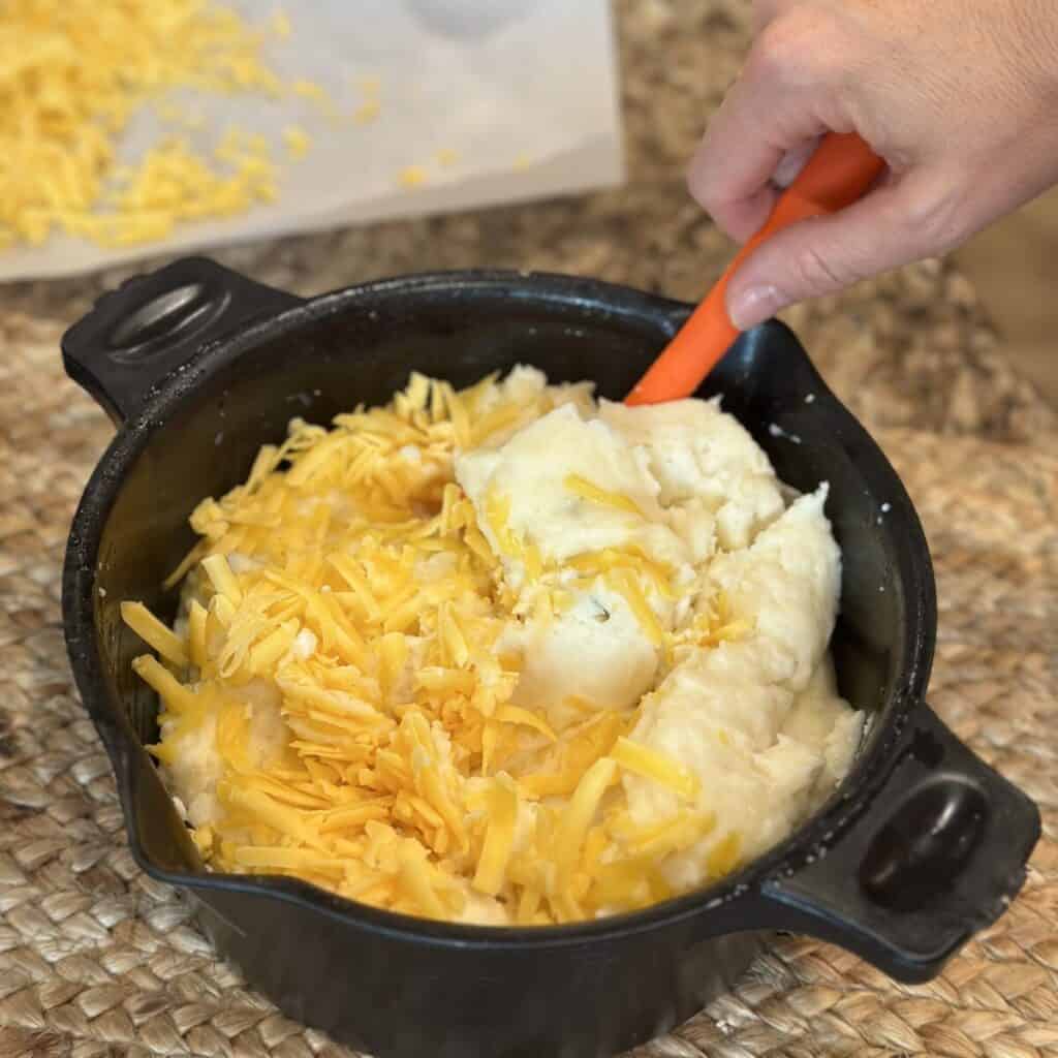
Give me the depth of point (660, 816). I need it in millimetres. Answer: Looks like 517 mm.
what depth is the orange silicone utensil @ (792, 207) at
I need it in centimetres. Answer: Close to 60.3 cm.
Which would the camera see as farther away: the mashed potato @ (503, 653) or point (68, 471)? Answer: It would be point (68, 471).
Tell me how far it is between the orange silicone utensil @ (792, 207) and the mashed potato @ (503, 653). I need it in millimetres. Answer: Just about 152 mm.
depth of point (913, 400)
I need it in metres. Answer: Looks like 0.825 m.
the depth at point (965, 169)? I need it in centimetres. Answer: 56.2 cm, roughly.
